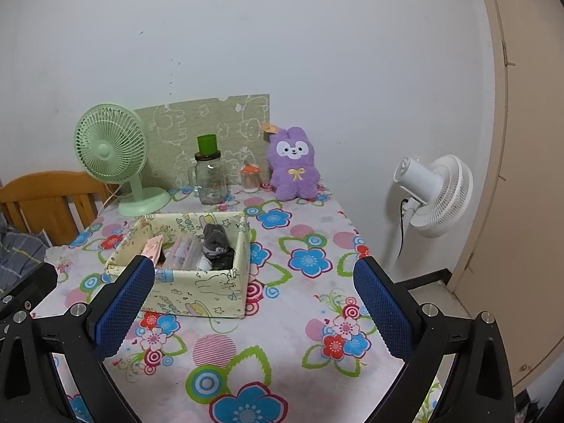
Please state how far the purple bunny @ (293,166) has to travel left/right, up/down and forward/back, in directions relative to the camera, to get to the jar @ (210,180). I need it in metres. Round it. Positive means right and down and forward.
Answer:
[-0.22, 0.04, 0.00]
Quick check: is the jar narrow enough for fingers that open to 0.11 m? (yes/no)
Answer:
yes
Do you think the purple bunny is too wide for the gripper fingers if they open to 0.061 m? (yes/no)
Answer:
yes
